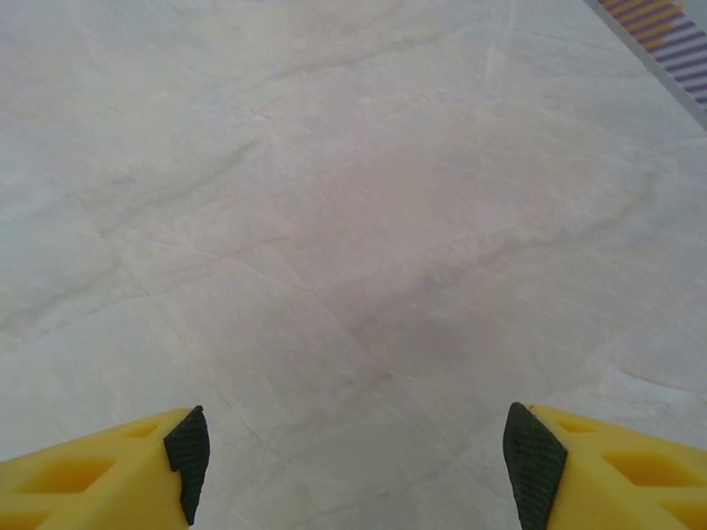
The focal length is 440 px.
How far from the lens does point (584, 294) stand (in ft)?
0.615

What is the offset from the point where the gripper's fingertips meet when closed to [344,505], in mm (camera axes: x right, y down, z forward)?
(-3, 48, 58)

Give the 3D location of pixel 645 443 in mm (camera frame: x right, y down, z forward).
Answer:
(48, 29, 70)

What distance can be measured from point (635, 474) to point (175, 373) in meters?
0.160

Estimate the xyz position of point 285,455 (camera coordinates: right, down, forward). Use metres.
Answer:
(-0.023, 0.070, 0.160)

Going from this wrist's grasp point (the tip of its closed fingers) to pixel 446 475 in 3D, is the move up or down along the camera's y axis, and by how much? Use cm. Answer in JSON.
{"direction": "down", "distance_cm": 3.9}

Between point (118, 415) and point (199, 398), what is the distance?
32 millimetres

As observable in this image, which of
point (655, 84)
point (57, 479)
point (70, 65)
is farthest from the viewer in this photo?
point (70, 65)

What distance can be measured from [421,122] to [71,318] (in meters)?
0.204

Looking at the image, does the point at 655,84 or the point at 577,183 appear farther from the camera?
the point at 655,84

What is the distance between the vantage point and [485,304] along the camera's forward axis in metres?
0.187

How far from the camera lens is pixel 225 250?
0.681 ft

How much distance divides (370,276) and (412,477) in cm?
8.4

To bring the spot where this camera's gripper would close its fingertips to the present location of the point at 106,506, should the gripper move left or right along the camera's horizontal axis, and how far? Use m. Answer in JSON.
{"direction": "left", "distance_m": 0.034}

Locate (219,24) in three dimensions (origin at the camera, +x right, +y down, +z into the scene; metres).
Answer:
(-0.092, -0.172, 0.306)

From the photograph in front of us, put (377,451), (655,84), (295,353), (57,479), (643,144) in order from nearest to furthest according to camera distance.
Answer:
(57,479)
(377,451)
(295,353)
(643,144)
(655,84)

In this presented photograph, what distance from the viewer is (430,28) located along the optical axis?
29.2 cm

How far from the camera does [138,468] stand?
0.216ft

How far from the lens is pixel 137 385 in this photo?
176 millimetres

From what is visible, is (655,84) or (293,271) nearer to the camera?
(293,271)

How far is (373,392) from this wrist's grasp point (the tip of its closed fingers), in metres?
0.079

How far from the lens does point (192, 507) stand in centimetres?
8.6

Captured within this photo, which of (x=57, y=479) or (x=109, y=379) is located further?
(x=109, y=379)

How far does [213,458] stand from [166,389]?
1.38 inches

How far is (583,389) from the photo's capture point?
167 mm

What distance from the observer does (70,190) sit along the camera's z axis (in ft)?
0.762

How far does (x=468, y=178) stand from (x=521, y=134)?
0.046m
